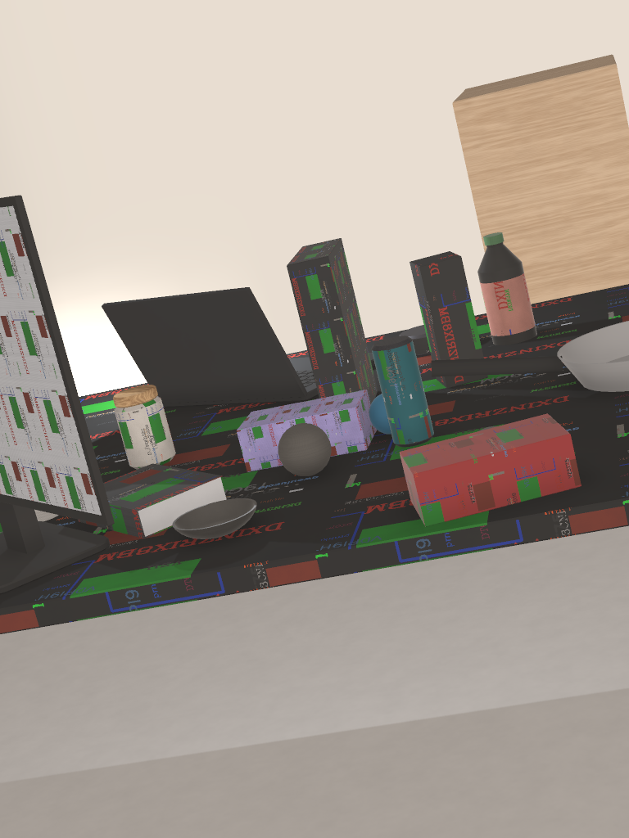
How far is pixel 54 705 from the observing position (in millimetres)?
4056

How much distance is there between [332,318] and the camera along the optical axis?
2.178m

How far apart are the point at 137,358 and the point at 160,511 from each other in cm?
69.7

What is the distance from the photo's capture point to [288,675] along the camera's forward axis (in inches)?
152.45

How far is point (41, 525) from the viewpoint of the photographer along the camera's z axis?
203.9cm

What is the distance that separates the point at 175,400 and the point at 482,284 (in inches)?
21.06

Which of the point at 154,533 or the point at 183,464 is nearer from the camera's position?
the point at 154,533

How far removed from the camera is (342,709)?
360.5cm

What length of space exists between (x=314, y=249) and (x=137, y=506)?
531 millimetres

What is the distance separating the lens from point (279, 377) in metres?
2.413

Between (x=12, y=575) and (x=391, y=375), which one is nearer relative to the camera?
(x=12, y=575)

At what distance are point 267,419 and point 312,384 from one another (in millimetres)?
379

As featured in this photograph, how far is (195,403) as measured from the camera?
257.1cm

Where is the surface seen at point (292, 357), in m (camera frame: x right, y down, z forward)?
(-0.038, -0.108, 2.776)

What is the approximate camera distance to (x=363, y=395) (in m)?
2.095

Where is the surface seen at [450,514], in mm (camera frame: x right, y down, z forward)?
(144, 101, 1690)

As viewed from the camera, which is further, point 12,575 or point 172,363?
point 172,363
